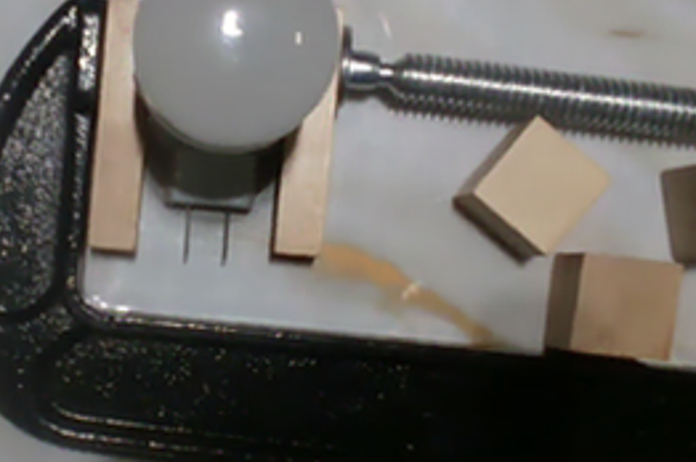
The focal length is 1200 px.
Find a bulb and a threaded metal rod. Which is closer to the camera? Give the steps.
Bulb: pixel (235, 46), depth ≈ 27.5 cm
Threaded metal rod: pixel (429, 86), depth ≈ 36.7 cm
Depths: 27.5 < 36.7
Closer: bulb
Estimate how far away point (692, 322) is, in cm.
38.8
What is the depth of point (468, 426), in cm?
37.3
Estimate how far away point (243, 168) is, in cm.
36.7
